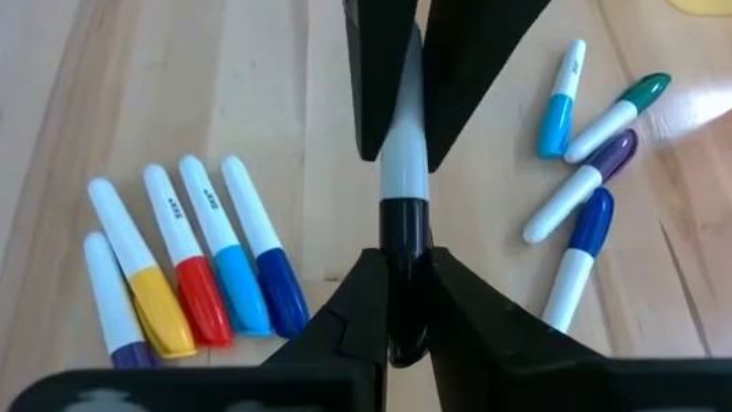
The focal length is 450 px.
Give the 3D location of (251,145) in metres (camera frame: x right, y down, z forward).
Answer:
(-0.055, -0.029, 0.214)

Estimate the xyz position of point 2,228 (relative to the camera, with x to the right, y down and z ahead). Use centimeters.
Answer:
(-15.2, 0.9, 18.6)

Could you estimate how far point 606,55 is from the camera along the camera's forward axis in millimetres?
263

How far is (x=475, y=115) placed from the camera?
0.235 metres

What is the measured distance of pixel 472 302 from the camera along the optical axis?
3.05 inches

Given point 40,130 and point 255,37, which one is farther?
point 255,37

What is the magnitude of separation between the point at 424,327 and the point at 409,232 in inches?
0.85

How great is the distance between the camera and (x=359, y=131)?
11.0 centimetres

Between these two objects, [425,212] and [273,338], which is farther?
[273,338]

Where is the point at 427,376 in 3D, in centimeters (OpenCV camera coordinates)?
(2.4, 6.8, 17.8)

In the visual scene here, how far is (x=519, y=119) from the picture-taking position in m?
0.237

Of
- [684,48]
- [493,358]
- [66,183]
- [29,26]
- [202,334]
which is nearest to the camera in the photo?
[493,358]

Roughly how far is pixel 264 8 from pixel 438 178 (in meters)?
0.140

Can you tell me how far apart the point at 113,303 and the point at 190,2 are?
171 mm

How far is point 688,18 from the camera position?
0.285 metres

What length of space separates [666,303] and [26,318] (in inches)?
10.59

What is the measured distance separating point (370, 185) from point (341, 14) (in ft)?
0.366

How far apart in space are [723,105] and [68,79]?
358 mm

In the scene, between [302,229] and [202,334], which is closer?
[202,334]

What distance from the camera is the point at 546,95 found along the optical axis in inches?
9.67

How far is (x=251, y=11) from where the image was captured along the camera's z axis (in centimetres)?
25.0

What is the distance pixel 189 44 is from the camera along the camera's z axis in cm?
23.6

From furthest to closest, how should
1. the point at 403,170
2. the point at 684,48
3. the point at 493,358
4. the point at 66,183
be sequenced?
the point at 684,48 > the point at 66,183 > the point at 403,170 > the point at 493,358
